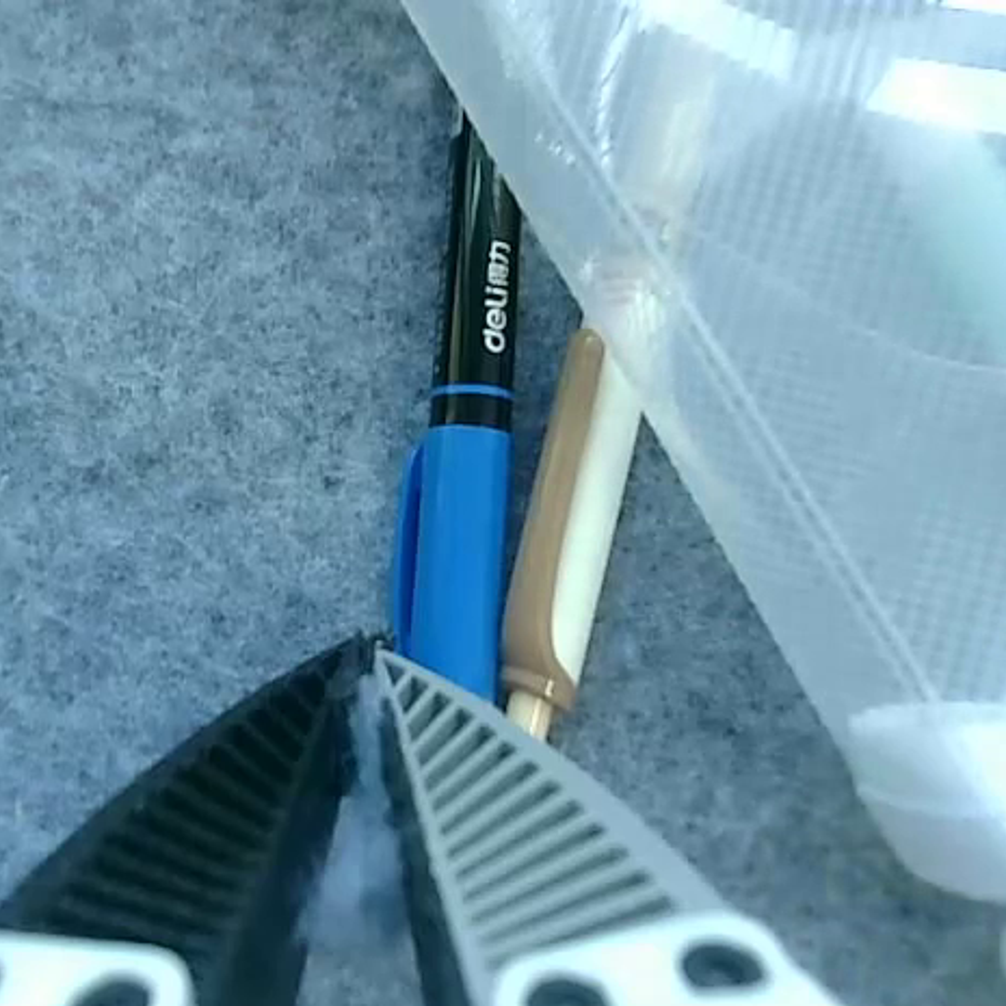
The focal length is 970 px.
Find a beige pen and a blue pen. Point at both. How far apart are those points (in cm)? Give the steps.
Beige pen: at (559, 570), depth: about 12.7 cm
Blue pen: at (451, 544), depth: about 12.8 cm
Difference across the image: about 1.4 cm
Depth difference = 12.8 - 12.7 = 0.1 cm
Distance = sqrt(difference across the image^2 + depth difference^2) = sqrt(1.4^2 + 0.1^2) = 1.4 cm
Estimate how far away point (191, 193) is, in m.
0.145
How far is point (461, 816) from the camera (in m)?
0.096
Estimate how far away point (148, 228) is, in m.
0.145
